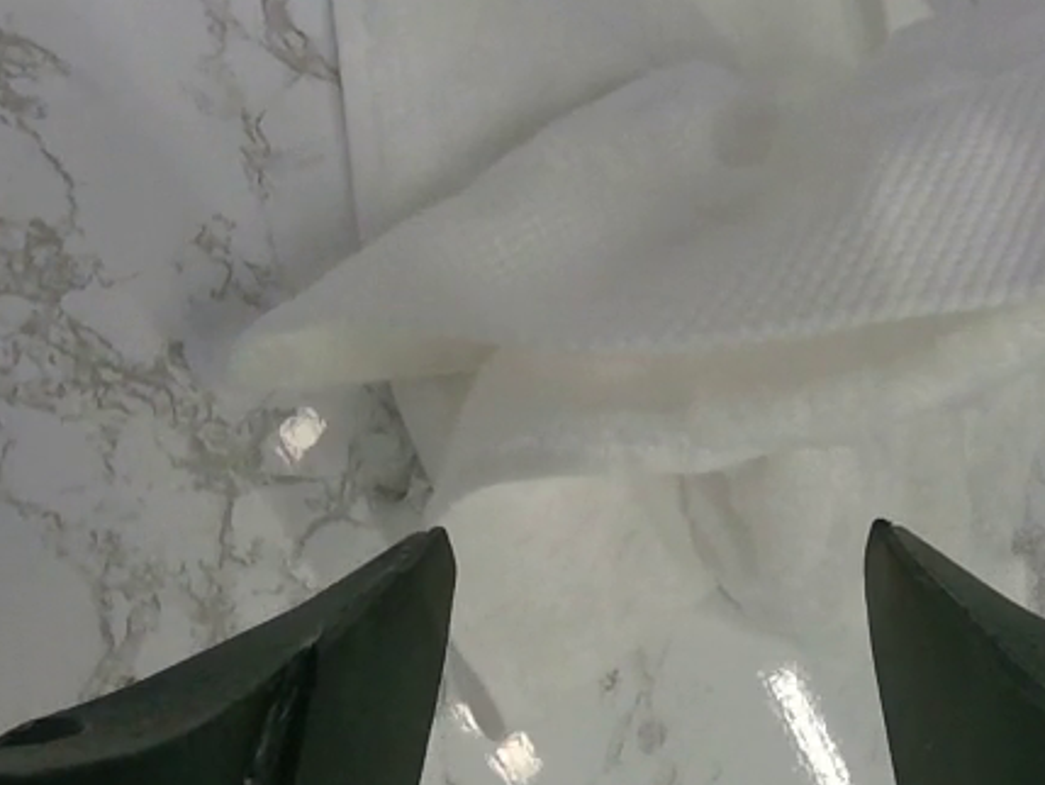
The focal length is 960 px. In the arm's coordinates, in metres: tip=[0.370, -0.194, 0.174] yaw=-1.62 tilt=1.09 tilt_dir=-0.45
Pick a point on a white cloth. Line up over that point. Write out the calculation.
White cloth: at (734, 262)
Spot straight below the gripper: (330, 528)
Error right in the picture ≈ 0.068 m
Error up in the picture ≈ 0.067 m
Picture right, in the arm's axes = (cos(yaw), sin(yaw)) = (cos(-1.62), sin(-1.62)) = (-0.049, -0.999)
Picture up, in the arm's axes = (-sin(yaw), cos(yaw)) = (0.999, -0.049)
Move = error right × picture right + error up × picture up = 0.068 × (-0.049, -0.999) + 0.067 × (0.999, -0.049) = (0.064, -0.071) m
New position = tip + move = (0.370, -0.194) + (0.064, -0.071) = (0.434, -0.265) m
Length of the move = √(0.064² + (-0.071)²) = 0.096 m
Lined up before moving (within 0.02 m)? 0.096 ≥ 0.02, so no
